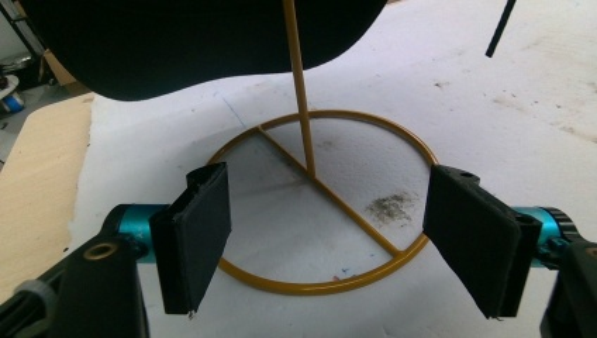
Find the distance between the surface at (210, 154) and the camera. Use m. 0.247
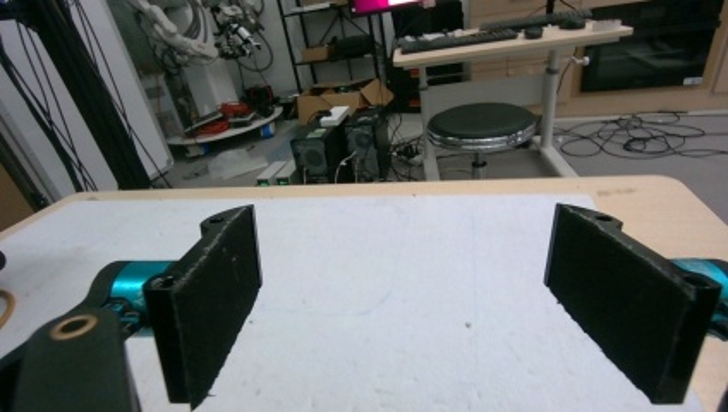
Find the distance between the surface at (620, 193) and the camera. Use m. 0.409
